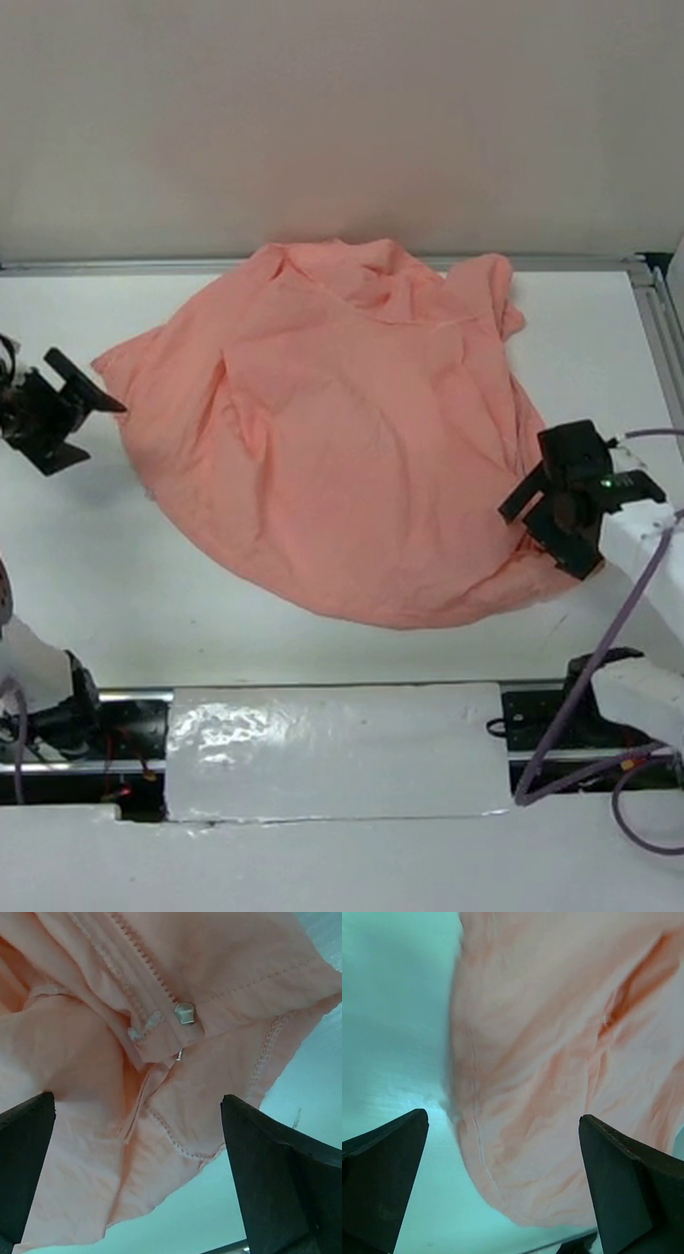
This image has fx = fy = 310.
The zipper near <126, 964> — depth? Give it in centimetres. Return JSON.
Answer: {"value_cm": 13.7}
sideways move needed to align with the zipper near <126, 964>? Give it in centimetres. Return JSON. Positive means left.
Answer: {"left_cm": 0.4}
